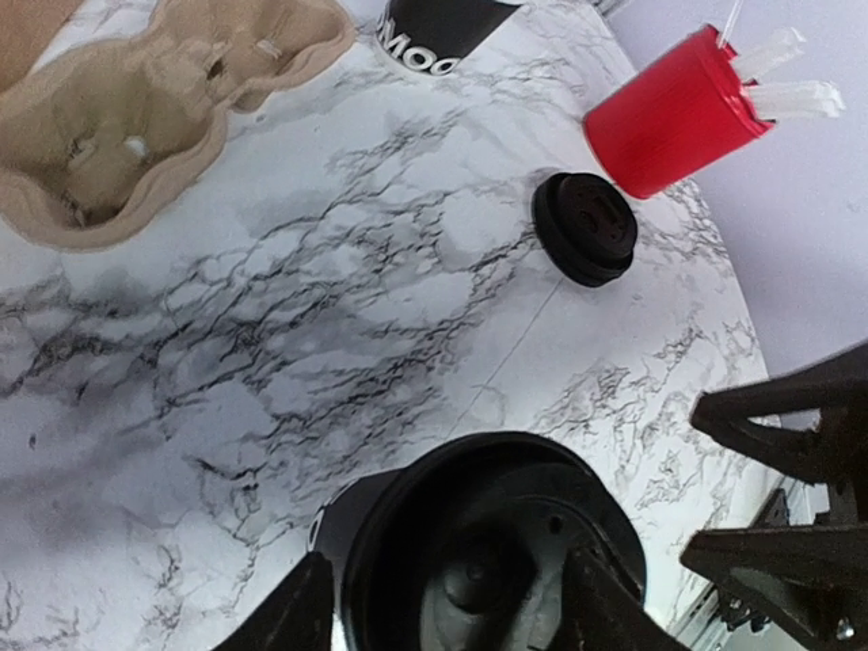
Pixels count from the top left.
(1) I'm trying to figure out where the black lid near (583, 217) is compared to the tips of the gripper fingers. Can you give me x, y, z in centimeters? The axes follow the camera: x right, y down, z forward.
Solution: (9.7, -13.4, 20.9)
